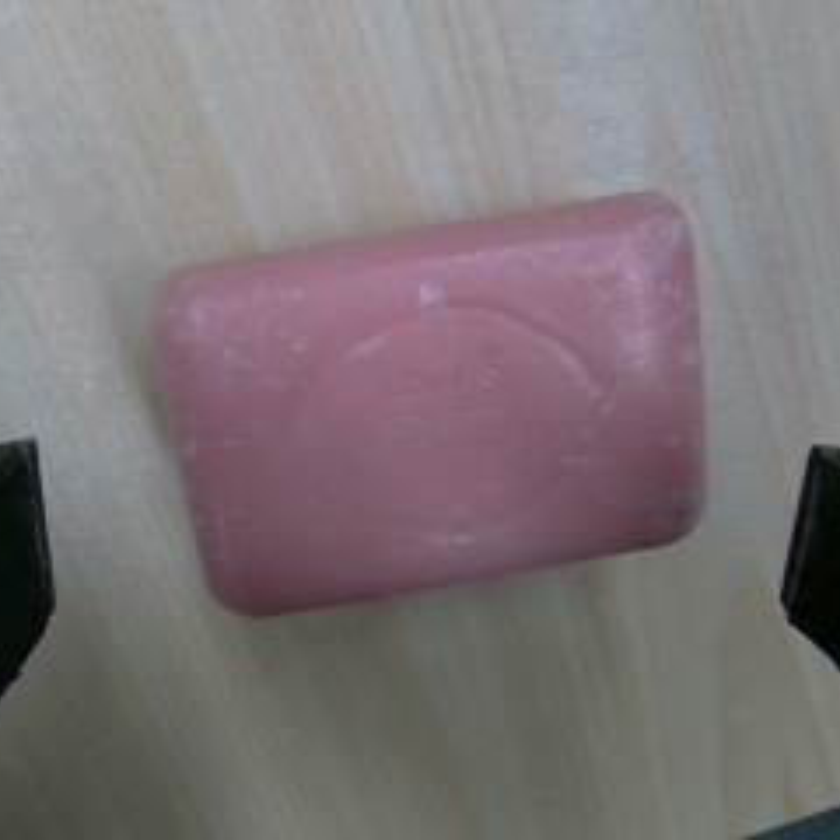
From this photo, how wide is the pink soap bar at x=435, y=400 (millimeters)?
49 millimeters
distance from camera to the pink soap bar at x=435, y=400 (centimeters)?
10.5 centimeters
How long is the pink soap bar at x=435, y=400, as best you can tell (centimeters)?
7.4 centimeters
